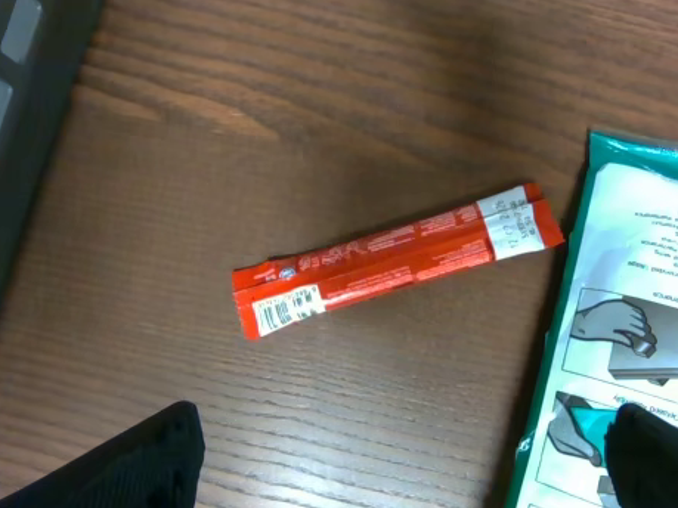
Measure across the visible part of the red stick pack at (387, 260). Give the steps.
Real size: about 15.8 cm
Opposite edges: (236, 307), (549, 210)
Size in pixels = sqrt((549 - 236)^2 + (307 - 210)^2) = 328 px
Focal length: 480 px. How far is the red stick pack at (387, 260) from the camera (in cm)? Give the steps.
Distance from the camera = focal length * real size / size in pixels = 480 * 15.8 / 328 = 23.1 cm
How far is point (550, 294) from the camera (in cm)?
23.7
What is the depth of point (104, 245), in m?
0.23
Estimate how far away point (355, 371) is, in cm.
23.1
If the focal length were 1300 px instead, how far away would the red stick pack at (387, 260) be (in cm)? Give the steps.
Distance from the camera = focal length * real size / size in pixels = 1300 * 15.8 / 328 = 62.6 cm
